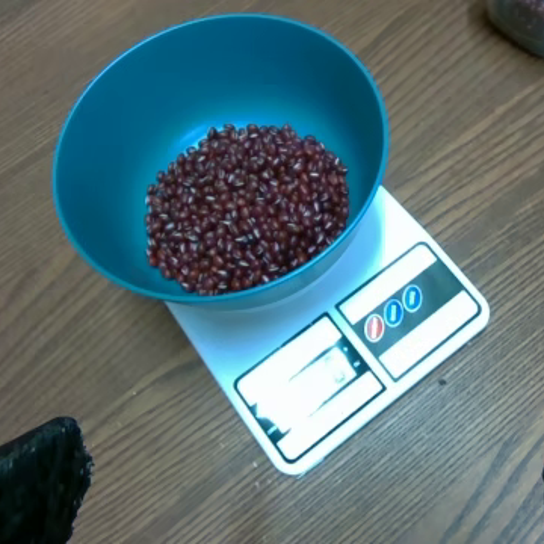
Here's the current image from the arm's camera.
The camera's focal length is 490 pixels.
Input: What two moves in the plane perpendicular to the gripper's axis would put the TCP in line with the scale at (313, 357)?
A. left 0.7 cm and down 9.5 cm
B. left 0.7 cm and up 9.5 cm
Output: A
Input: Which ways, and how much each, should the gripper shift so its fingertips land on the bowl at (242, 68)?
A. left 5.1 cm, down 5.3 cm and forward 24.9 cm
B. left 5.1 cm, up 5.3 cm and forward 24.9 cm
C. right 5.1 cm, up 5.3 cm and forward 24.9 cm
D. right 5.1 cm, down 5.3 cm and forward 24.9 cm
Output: B
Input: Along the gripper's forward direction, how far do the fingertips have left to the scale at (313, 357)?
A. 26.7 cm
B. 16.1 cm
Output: B
